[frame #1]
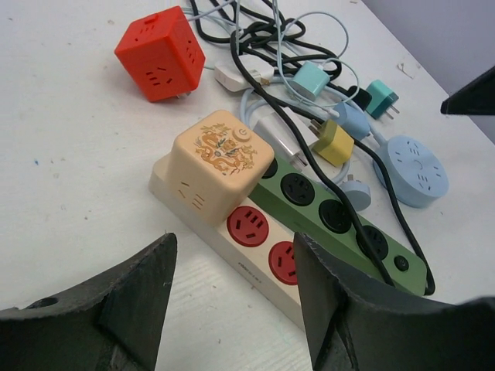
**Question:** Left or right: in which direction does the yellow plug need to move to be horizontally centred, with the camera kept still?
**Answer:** left

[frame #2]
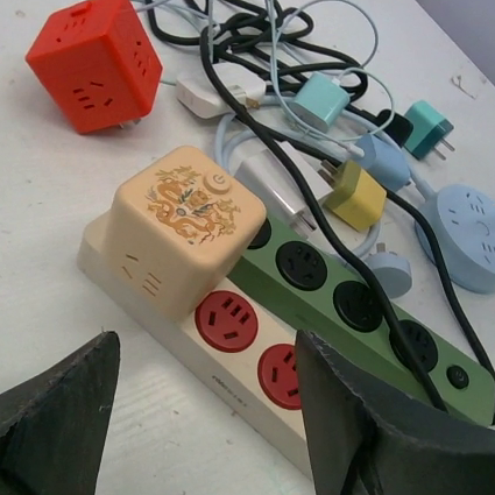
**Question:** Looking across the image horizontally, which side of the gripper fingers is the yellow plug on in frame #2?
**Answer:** right

